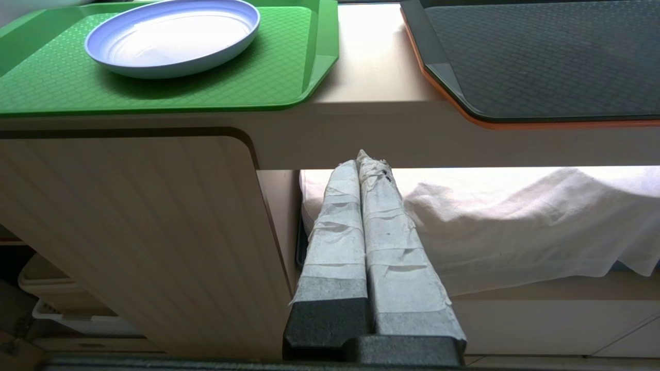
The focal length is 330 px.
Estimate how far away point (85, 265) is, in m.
0.57
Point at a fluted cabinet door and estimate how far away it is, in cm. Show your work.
Position in the image: (129, 232)
Opposite edges: (33, 247), (278, 247)
Span in the image = 278 - 33 = 245 px
Physical span ≈ 39.7 cm
Depth = focal length * physical span / span in the image = 330 * 39.7 / 245 = 53.5 cm
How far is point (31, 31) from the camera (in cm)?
42.8
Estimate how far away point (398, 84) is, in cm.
33.1
